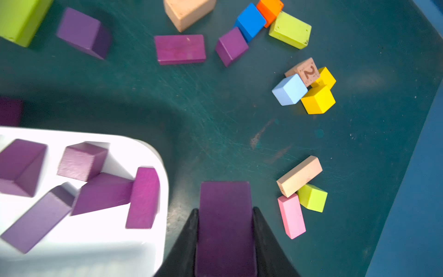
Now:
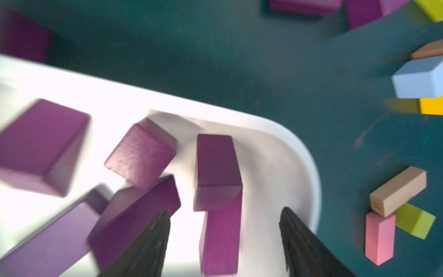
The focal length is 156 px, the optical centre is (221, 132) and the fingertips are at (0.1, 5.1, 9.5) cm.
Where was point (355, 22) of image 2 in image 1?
[226, 63]
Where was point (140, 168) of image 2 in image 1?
[78, 170]
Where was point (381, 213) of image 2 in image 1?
[285, 195]
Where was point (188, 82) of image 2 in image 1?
[110, 117]
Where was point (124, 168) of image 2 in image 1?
[67, 172]
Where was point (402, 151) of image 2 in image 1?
[299, 144]
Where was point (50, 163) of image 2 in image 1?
[19, 173]
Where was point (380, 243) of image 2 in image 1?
[288, 219]
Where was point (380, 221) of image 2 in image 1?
[284, 201]
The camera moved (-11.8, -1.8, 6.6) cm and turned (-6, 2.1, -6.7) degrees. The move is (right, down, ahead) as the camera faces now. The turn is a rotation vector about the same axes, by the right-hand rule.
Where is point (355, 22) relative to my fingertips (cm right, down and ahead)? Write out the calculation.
Same point in image 1: (226, 63)
Lens distortion: small
Corrected for the turn = (226, 63) rotated by (6, -2.1, 6.7) degrees = (230, 43)
Shift in x = 230 − 355 = -125 px
Pixels from centre = 230 − 221 = 9 px
Depth = (focal length × move right − pixels from centre × move ahead) ÷ shift = (156 × (-11.8) − 9 × 6.6) ÷ (-125) = (-1840.8 − 59.4) ÷ (-125) = -1900.2 ÷ (-125) = 15.2 cm
Right of the camera ≈ 13.2 cm
Down from the camera ≈ -10.0 cm
From the fingertips = (right, down, depth) − fingertips = (13.2, -10.0, 15.2) − (0.1, 5.1, 9.5) = (13.1, -15.1, 5.7) cm
Between the fingers? no
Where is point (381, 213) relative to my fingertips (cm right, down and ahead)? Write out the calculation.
Same point in image 1: (285, 195)
Lens distortion: small
Corrected for the turn = (285, 195) rotated by (6, -2.1, 6.7) degrees = (270, 182)
Shift in x = 270 − 381 = -111 px
Pixels from centre = 270 − 221 = 49 px
Depth = (focal length × move right − pixels from centre × move ahead) ÷ shift = (156 × (-11.8) − 49 × 6.6) ÷ (-111) = (-1840.8 − 323.4) ÷ (-111) = -2164.2 ÷ (-111) = 19.5 cm
Right of the camera ≈ 20.1 cm
Down from the camera ≈ 9.6 cm
From the fingertips = (right, down, depth) − fingertips = (20.1, 9.6, 19.5) − (0.1, 5.1, 9.5) = (20.0, 4.5, 10.0) cm
Between the fingers? no
